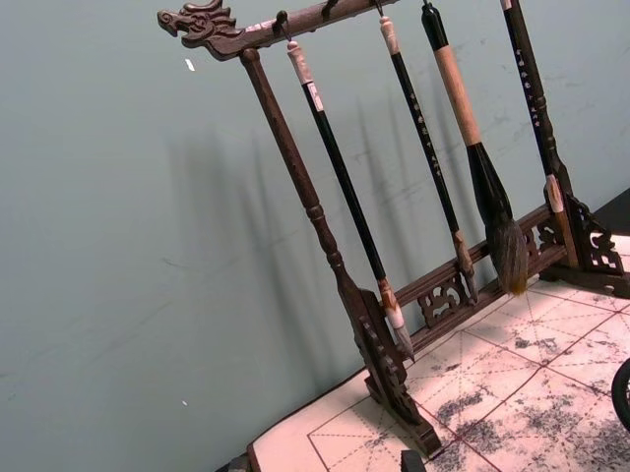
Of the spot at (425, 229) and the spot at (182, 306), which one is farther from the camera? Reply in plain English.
Looking at the spot at (182, 306) and the spot at (425, 229), the one further back is the spot at (425, 229).
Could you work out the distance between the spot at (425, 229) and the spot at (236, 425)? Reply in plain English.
The Euclidean distance from the spot at (425, 229) to the spot at (236, 425) measures 11.2 inches.
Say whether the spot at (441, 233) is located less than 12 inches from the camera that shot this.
no
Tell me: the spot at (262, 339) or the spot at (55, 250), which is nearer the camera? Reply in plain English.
When the spot at (262, 339) and the spot at (55, 250) are compared by distance to the camera, the closer is the spot at (55, 250).
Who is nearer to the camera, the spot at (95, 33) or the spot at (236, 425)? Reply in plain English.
Out of the spot at (95, 33) and the spot at (236, 425), closest to the camera is the spot at (95, 33).
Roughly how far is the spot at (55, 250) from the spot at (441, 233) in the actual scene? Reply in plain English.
As the crow flies, the spot at (55, 250) to the spot at (441, 233) is 14.7 inches.
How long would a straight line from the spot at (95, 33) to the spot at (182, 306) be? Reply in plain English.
From the spot at (95, 33) to the spot at (182, 306) it is 9.4 inches.
